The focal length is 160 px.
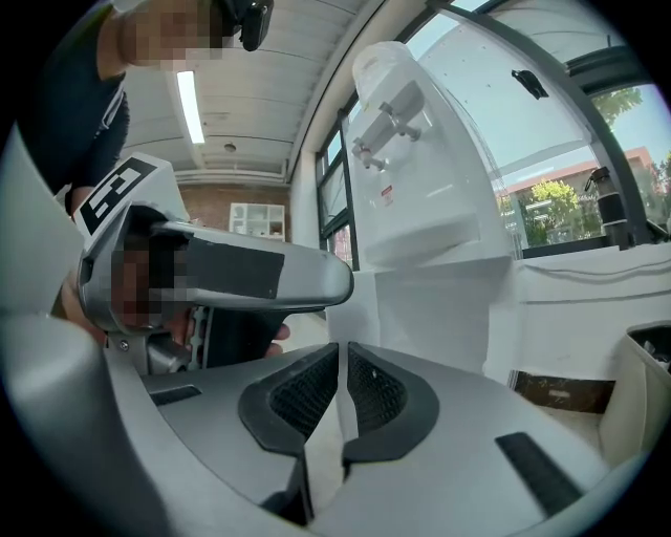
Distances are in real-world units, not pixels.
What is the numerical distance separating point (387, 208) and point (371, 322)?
0.284 meters

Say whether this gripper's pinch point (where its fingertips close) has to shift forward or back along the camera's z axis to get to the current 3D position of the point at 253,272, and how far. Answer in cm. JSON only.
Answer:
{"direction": "back", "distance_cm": 5.1}

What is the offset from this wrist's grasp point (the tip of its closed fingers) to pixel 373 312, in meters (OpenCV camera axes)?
(0.028, -0.021, 0.006)

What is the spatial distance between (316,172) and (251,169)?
1.597 metres

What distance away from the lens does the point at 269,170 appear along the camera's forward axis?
9.404 feet

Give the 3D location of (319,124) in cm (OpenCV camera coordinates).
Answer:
(-36.1, -205.5, 180.2)

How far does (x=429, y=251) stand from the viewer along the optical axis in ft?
0.675

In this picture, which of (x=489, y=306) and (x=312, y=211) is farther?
(x=312, y=211)

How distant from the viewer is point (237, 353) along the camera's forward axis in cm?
9.8

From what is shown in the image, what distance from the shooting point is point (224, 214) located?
100.14 inches

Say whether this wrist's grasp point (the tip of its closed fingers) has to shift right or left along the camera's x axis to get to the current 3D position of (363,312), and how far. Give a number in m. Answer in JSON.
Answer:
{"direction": "right", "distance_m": 0.021}

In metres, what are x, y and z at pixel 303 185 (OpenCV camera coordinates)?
(-0.634, -1.282, 2.259)

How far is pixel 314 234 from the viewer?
2269 millimetres

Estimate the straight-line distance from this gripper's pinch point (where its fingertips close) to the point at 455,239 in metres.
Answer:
0.183

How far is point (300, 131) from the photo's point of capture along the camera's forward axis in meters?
1.999

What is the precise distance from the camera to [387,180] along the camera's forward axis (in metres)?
0.322

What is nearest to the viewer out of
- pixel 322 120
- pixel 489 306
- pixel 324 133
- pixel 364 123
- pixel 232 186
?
pixel 489 306

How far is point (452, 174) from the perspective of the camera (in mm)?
190

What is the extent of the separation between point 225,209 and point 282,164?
1454 mm

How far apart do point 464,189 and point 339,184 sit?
1.830m

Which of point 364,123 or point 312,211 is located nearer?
point 364,123

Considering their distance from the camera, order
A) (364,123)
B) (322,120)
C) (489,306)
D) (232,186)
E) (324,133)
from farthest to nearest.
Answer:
(232,186) → (324,133) → (322,120) → (364,123) → (489,306)

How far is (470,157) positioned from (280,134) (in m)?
3.181

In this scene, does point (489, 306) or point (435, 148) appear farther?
point (435, 148)

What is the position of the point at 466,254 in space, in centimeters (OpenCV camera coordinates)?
(14.8, -1.6, 16.6)

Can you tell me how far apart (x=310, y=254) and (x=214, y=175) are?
3.743 meters

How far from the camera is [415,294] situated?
25.4 cm
